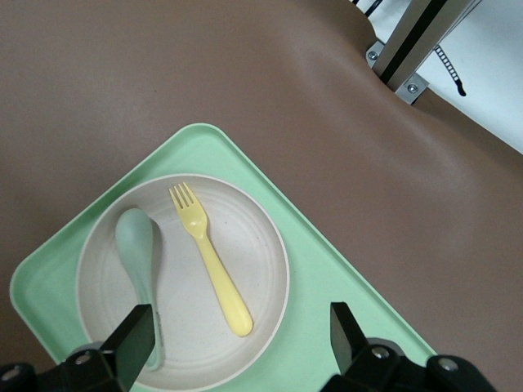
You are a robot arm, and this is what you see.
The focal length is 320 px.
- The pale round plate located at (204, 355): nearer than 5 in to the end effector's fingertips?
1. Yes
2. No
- 2
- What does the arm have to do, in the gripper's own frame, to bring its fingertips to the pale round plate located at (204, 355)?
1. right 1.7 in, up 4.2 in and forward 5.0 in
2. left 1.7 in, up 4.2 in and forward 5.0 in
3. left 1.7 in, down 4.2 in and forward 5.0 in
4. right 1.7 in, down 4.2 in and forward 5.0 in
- 3
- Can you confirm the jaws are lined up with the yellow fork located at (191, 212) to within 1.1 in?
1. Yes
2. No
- 2
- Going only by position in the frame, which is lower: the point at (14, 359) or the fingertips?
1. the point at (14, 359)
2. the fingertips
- 1
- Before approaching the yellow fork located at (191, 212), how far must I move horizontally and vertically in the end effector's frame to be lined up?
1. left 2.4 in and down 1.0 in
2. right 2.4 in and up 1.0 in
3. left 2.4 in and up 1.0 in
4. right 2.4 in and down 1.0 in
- 3
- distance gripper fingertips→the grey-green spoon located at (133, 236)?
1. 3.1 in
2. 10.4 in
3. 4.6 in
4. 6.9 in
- 4
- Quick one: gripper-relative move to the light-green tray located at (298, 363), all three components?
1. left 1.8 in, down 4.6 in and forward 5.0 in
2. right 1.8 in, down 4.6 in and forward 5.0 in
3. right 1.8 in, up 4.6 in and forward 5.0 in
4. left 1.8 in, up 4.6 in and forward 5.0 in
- 2
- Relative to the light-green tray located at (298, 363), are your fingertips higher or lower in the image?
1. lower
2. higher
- 2
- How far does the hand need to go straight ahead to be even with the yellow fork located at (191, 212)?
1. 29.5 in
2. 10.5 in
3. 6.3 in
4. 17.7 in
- 3
